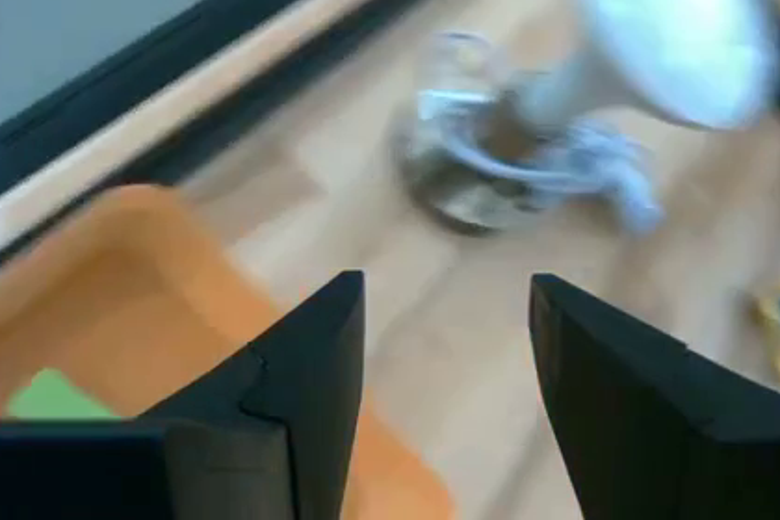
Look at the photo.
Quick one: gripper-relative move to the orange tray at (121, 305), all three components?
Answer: left 0.133 m, down 0.085 m, forward 0.138 m
